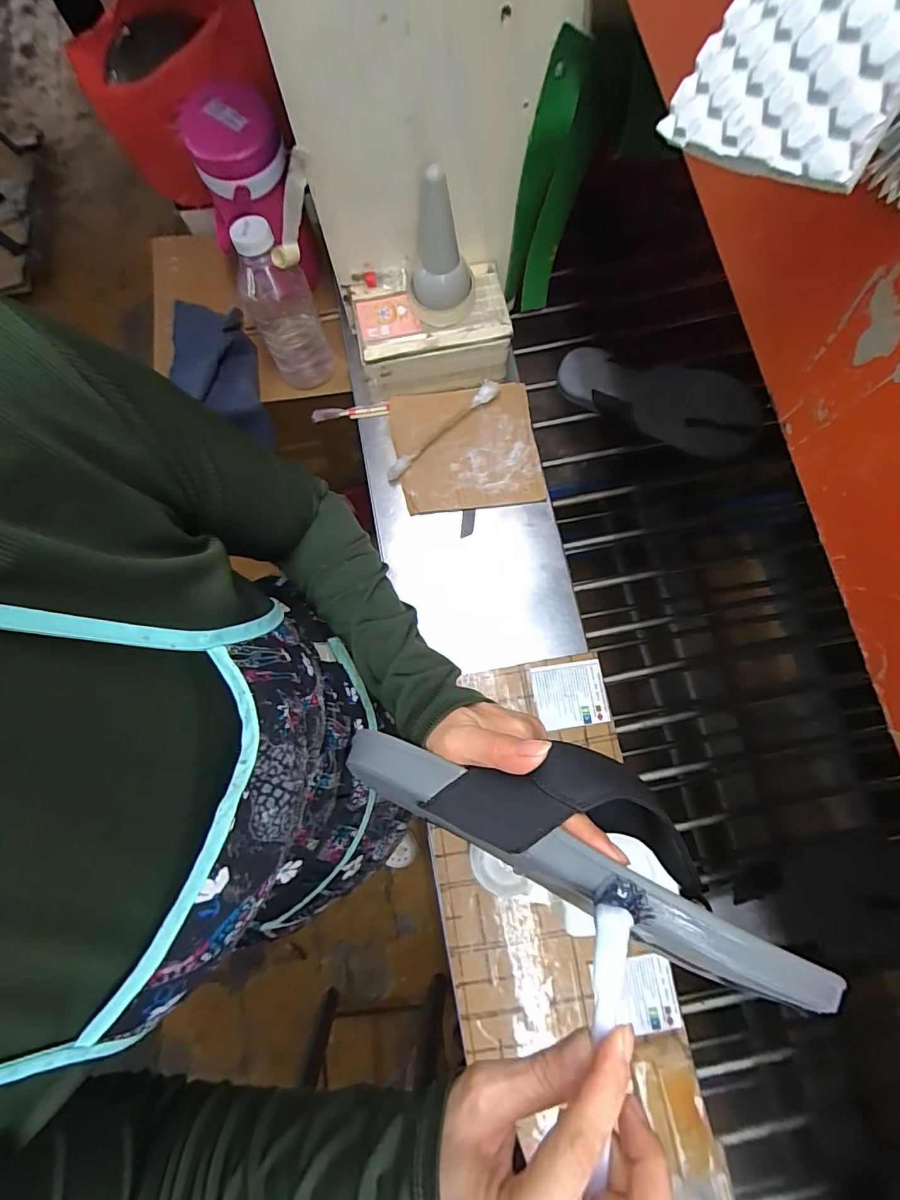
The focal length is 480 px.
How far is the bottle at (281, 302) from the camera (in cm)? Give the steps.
Edges: (237, 220), (320, 387)
True size ≈ 26.3 cm
Size in the image = √((320 - 237)² + (387 - 220)²) = 186 px
Depth = focal length · true size / size in the image = 480 · 26.3 / 186 = 67.9 cm
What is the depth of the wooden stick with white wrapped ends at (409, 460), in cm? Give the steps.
Edges: (387, 480), (498, 383)
True size ≈ 19.6 cm
Size in the image = √((498 - 387)² + (480 - 383)²) = 147 px
Depth = focal length · true size / size in the image = 480 · 19.6 / 147 = 64.0 cm
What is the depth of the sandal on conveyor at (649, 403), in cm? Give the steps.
Edges: (557, 384), (762, 425)
True size ≈ 29.3 cm
Size in the image = √((762 - 557)² + (425 - 384)²) = 209 px
Depth = focal length · true size / size in the image = 480 · 29.3 / 209 = 67.3 cm
